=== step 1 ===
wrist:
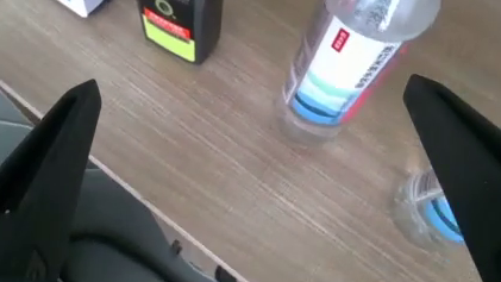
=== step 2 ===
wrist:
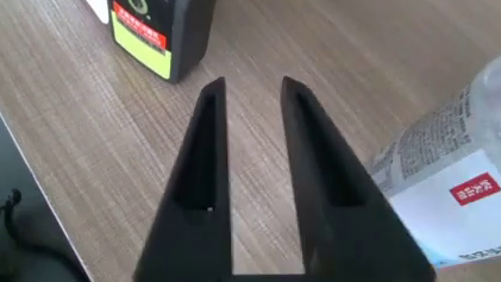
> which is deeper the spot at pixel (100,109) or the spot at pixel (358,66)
Of the spot at pixel (100,109) and the spot at pixel (358,66), the one farther from the camera is the spot at pixel (358,66).
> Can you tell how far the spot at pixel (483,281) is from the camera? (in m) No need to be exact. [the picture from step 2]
Seen from the camera, the spot at pixel (483,281) lies at a depth of 0.27 metres.
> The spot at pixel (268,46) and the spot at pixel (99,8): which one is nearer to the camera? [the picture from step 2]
From the camera's viewpoint, the closer of the spot at pixel (268,46) and the spot at pixel (99,8) is the spot at pixel (99,8).
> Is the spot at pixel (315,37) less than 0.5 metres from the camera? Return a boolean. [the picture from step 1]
True
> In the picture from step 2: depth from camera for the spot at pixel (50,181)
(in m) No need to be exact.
From the lens, the spot at pixel (50,181) is about 0.23 metres away.
